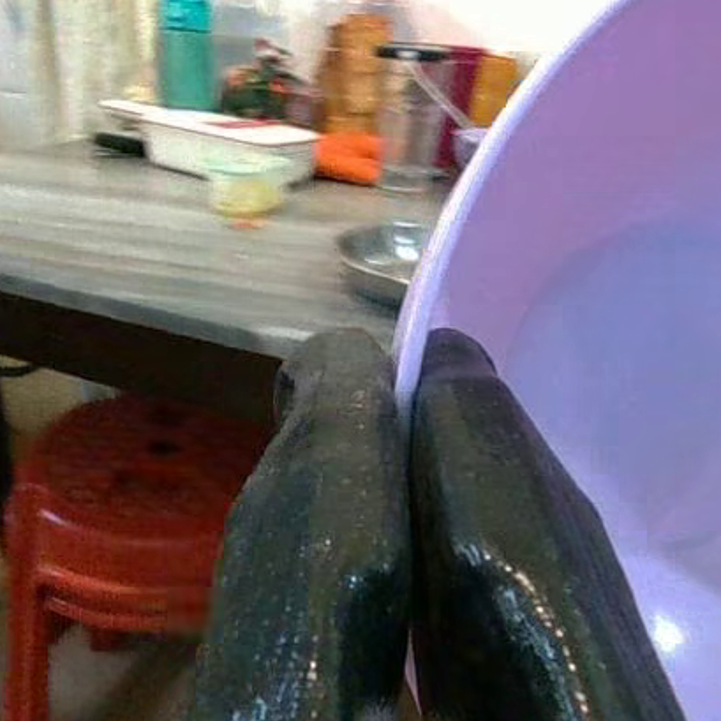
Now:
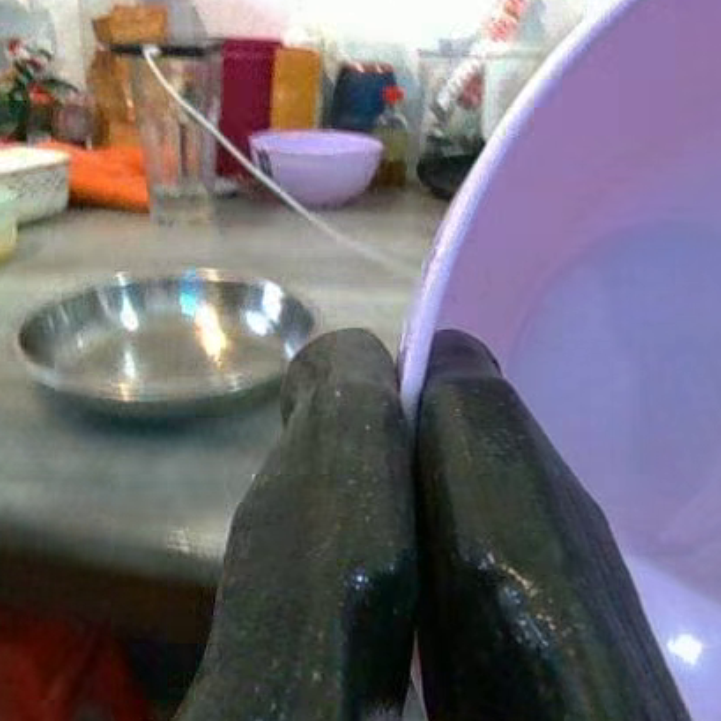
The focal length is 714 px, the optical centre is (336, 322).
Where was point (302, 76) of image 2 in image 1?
[502, 81]
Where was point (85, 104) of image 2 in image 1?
[313, 96]
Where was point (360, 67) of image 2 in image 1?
hidden
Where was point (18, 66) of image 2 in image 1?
[262, 61]
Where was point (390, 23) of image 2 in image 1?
hidden
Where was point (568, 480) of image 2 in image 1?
on the gripper
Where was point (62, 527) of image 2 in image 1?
hidden
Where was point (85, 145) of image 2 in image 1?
[306, 130]
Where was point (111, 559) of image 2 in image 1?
hidden
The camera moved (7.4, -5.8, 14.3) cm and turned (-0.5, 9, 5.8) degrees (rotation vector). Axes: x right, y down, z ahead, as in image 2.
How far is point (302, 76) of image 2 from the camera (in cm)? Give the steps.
In image 1: (502, 81)
Lens distortion: small
Corrected for the turn = (502, 81) rotated by (0.5, -9, -5.8) degrees = (363, 69)
Parallax in x = 363 - 302 = 61 px
Pixels from centre = 363 - 336 = 27 px
Depth = (focal length * move right - pixels from centre * move ahead) / parallax = (714 * 7.4 - 27 * 14.3) / 61 = (5283.6 - 386.1) / 61 = 4897.5 / 61 = 80.3 cm
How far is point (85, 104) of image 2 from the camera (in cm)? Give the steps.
In image 1: (313, 96)
Lens distortion: small
Corrected for the turn = (313, 96) rotated by (0.5, -9, -5.8) degrees = (175, 94)
Parallax in x = 175 - 85 = 90 px
Pixels from centre = 175 - 336 = -161 px
Depth = (focal length * move right - pixels from centre * move ahead) / parallax = (714 * 7.4 - (-161) * 14.3) / 90 = (5283.6 - (-2302.3)) / 90 = 7585.9 / 90 = 84.3 cm
